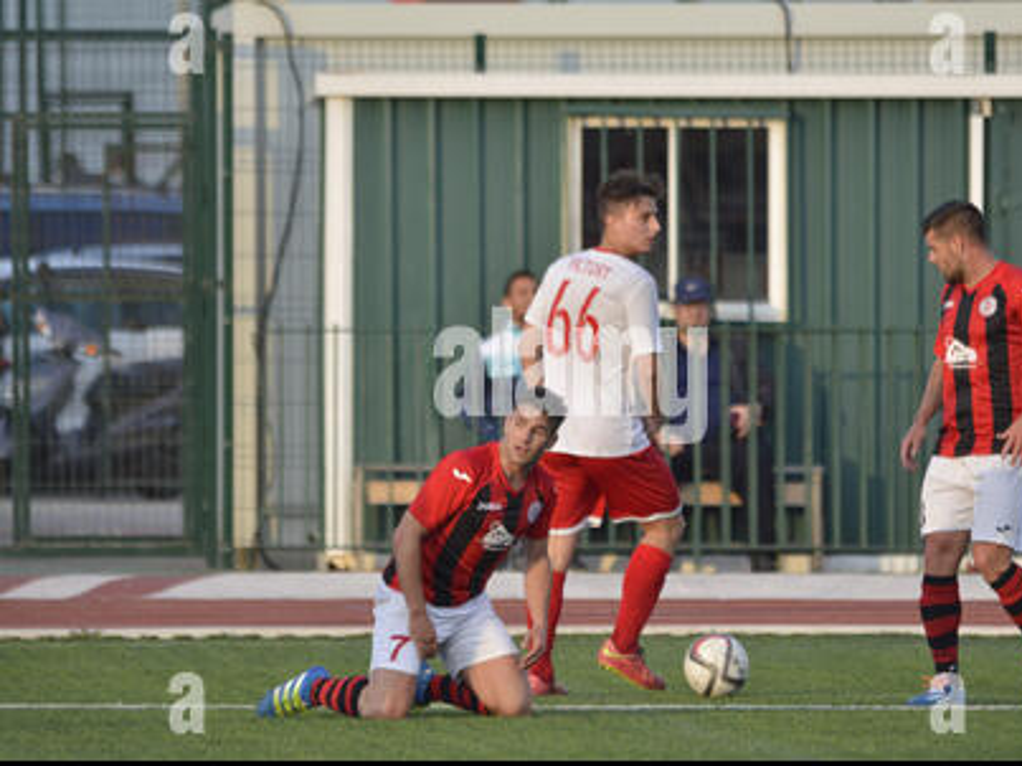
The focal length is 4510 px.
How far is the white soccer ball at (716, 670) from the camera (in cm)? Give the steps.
Opposite edges: (682, 666), (750, 666)
Physical size ≈ 27.6 cm
Size in the image = 750 − 682 = 68 px
Depth = focal length × physical size / size in the image = 4510 × 27.6 / 68 = 1830.5 cm
